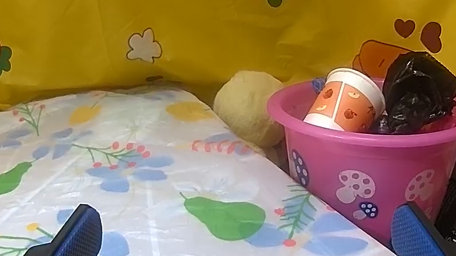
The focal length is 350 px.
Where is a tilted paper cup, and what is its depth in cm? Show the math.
Position in the image: (344, 101)
Endpoints: (320, 90), (374, 121)
Size in the image = √((374 - 320)² + (121 - 90)²) = 62 px
Real size ≈ 6.3 cm
Depth = focal length × real size / size in the image = 350 × 6.3 / 62 = 35.6 cm
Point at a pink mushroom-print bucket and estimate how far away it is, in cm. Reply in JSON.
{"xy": [368, 161], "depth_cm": 28.8}
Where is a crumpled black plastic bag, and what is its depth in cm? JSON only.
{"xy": [419, 93], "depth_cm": 32.4}
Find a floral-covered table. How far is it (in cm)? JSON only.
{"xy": [132, 195], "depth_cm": 34.8}
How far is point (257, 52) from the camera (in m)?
0.723
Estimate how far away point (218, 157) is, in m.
0.424
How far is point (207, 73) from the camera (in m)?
0.664
